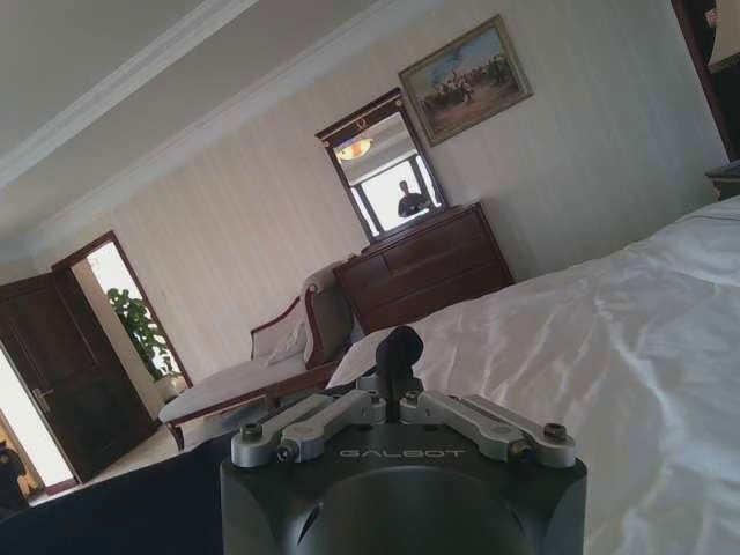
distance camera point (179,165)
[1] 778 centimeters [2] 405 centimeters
[2] 405 centimeters
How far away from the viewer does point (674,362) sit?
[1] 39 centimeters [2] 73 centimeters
[2] 73 centimeters
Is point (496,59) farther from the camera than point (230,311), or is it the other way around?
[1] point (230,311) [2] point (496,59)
[1] point (230,311)
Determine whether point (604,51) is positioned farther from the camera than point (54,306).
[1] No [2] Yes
[1] No
